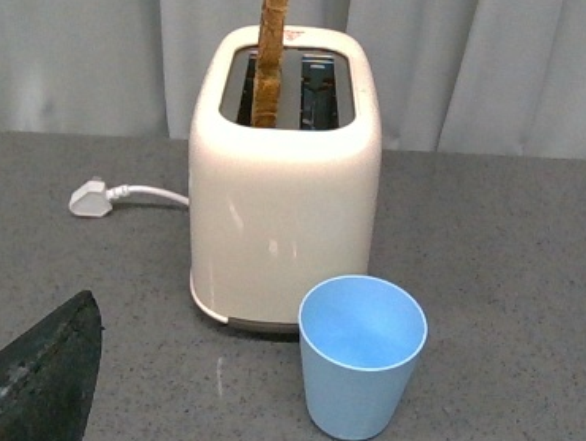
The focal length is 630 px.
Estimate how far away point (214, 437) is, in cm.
39.8
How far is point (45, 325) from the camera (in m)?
0.09
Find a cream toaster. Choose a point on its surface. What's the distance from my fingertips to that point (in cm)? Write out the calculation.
Where the fingertips would meet: pixel (357, 333), depth ≈ 10.2 cm
Cream toaster: pixel (282, 183), depth ≈ 39.1 cm
Ahead = object depth − fingertip depth = 39.1 − 10.2 = 28.9 cm
Right of the fingertips ≈ -2.1 cm
Down from the fingertips ≈ -3.1 cm
Straight-line distance = √(ahead² + right² + down²) = √(28.9² + (-2.1)² + (-3.1)²) = 29.1 cm
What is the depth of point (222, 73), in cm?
46.4
